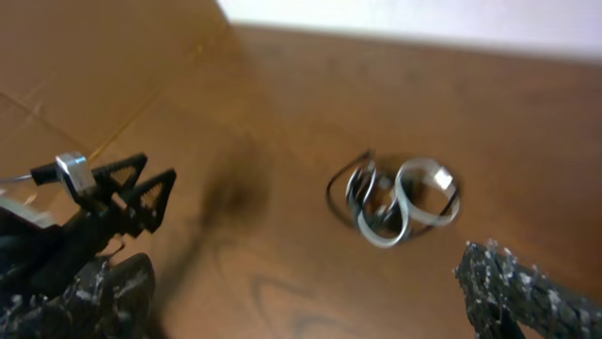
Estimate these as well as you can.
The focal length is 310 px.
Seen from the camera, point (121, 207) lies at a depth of 39 centimeters.
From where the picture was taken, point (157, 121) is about 86 centimeters away.
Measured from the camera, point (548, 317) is 6 centimeters away.
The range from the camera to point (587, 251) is 34 centimeters.
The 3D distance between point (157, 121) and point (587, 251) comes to 92 centimeters.
